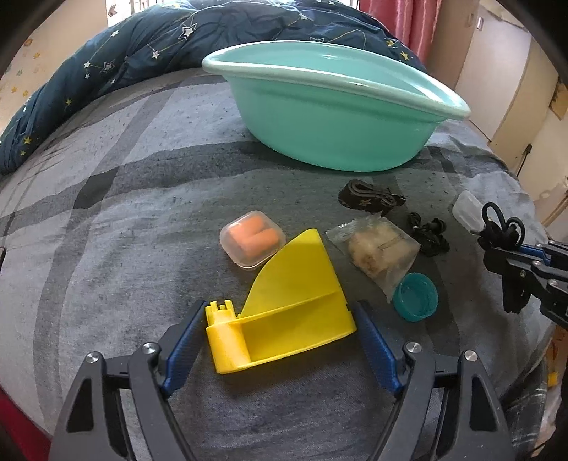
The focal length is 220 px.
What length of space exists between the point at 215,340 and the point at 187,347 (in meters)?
0.02

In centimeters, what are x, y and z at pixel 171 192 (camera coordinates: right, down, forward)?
(-9.1, -4.5, 16.4)

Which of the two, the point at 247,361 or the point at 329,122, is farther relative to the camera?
the point at 329,122

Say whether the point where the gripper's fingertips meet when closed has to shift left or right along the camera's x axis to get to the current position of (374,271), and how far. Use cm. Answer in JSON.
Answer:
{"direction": "right", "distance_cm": 5.8}

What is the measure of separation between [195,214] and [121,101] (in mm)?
476

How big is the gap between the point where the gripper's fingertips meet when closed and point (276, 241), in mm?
37

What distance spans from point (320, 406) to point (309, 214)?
125mm

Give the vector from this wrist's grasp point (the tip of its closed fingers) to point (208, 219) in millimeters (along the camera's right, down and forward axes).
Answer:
(-51, -53, 19)

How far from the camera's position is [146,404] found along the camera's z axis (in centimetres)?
4.3

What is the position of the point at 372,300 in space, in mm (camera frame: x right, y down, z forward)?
(56, 33, 121)

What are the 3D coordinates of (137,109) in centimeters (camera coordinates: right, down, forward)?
(-26.0, -24.8, 27.6)

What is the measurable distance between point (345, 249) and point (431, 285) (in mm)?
65

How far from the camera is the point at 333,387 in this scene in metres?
0.09

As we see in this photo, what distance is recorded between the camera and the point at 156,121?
23.9 centimetres

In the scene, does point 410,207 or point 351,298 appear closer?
point 351,298

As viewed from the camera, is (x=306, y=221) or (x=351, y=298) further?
(x=306, y=221)

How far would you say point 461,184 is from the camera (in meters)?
0.19

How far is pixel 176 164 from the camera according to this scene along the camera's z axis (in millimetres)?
182

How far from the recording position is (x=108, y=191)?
16.8 centimetres

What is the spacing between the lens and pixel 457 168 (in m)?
0.20

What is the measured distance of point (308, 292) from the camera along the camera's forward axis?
112 mm

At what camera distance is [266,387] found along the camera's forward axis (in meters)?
0.09

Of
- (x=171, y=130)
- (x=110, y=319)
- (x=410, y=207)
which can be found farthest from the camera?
(x=171, y=130)

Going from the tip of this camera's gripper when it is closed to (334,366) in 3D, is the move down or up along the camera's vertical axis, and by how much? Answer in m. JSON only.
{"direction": "down", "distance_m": 0.029}

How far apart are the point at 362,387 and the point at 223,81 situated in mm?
471

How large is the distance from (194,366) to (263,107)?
0.574 feet

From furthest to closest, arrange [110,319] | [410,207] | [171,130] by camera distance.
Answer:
[171,130] > [410,207] > [110,319]
